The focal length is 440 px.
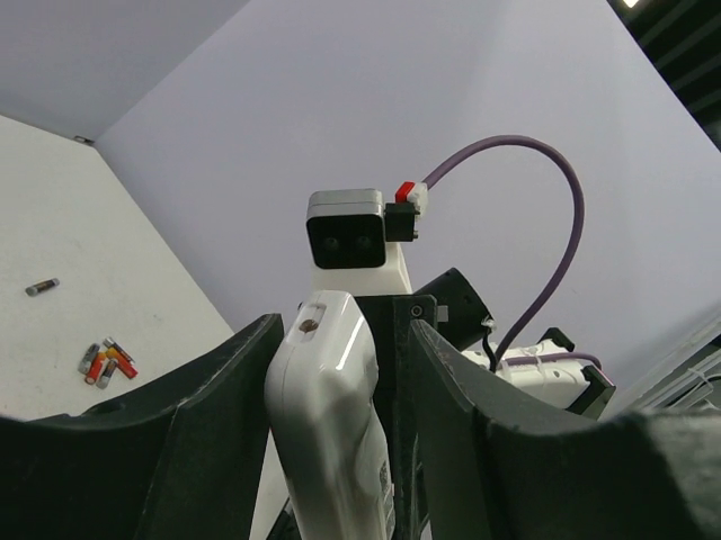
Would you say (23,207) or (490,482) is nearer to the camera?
(490,482)

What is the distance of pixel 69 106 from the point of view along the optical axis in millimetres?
757

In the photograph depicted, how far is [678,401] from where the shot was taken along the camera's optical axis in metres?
0.743

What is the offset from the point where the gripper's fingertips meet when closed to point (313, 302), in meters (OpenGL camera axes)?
(-0.008, 0.009, 0.022)

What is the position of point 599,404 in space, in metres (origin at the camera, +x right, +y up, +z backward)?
(0.260, -0.139, -0.471)

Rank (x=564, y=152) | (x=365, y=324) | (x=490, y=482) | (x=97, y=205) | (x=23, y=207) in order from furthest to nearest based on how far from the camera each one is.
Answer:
1. (x=564, y=152)
2. (x=97, y=205)
3. (x=23, y=207)
4. (x=365, y=324)
5. (x=490, y=482)

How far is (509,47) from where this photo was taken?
779 mm

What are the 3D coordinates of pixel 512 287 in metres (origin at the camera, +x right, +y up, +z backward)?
(0.276, -0.022, -0.793)

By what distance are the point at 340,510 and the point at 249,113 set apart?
830mm

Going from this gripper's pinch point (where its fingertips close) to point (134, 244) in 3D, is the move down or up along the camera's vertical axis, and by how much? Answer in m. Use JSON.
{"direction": "up", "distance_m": 0.067}

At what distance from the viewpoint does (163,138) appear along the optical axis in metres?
0.857

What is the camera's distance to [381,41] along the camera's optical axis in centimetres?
80.0

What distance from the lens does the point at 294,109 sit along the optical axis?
0.821 m

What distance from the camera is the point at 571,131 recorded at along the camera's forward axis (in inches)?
30.36

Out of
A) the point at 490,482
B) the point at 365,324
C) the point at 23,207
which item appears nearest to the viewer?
the point at 490,482

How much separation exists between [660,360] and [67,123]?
1140 millimetres

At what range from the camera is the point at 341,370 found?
10.9 centimetres

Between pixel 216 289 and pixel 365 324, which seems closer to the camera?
pixel 365 324

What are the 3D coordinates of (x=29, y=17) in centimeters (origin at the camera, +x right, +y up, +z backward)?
(-43.9, 34.5, -58.6)

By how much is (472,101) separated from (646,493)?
844mm

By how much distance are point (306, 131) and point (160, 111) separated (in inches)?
11.70

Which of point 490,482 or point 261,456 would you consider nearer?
point 490,482

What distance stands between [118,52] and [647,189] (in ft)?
3.062

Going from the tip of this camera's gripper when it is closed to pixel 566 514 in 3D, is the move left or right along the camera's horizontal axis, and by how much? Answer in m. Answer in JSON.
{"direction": "right", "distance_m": 0.025}

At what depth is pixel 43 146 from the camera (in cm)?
68.3

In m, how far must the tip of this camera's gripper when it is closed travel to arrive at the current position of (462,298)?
0.174

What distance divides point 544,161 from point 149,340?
697 millimetres
